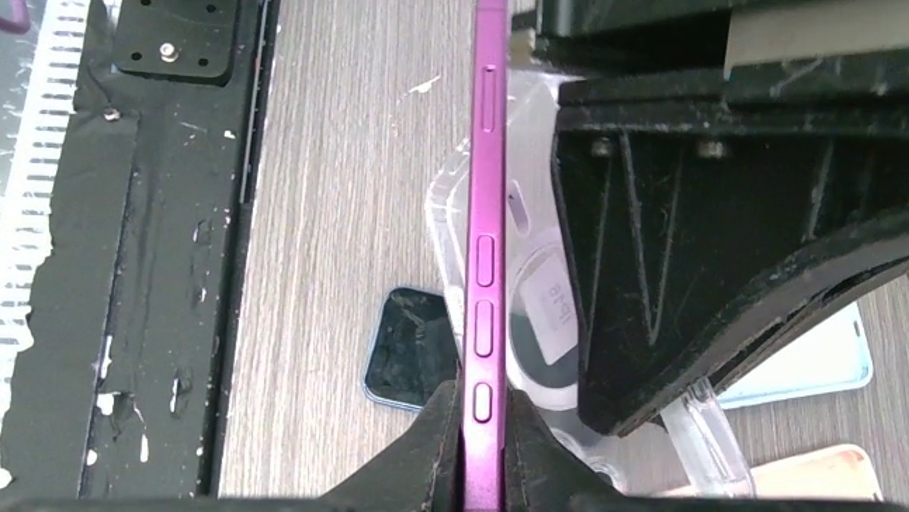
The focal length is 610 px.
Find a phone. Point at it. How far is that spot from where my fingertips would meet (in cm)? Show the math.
Where the fingertips would meet: pixel (482, 398), depth ≈ 14.9 cm
Phone: pixel (415, 349), depth ≈ 35.7 cm
Ahead = object depth - fingertip depth = 35.7 - 14.9 = 20.8 cm
Right of the fingertips ≈ -4.4 cm
Down from the fingertips ≈ -0.5 cm
Distance = sqrt(ahead^2 + right^2 + down^2) = sqrt(20.8^2 + (-4.4)^2 + (-0.5)^2) = 21.3 cm
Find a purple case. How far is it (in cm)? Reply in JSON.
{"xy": [485, 383], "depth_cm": 10.6}
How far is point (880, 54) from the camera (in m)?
0.07
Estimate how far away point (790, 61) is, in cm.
8.4
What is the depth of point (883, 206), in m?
0.08
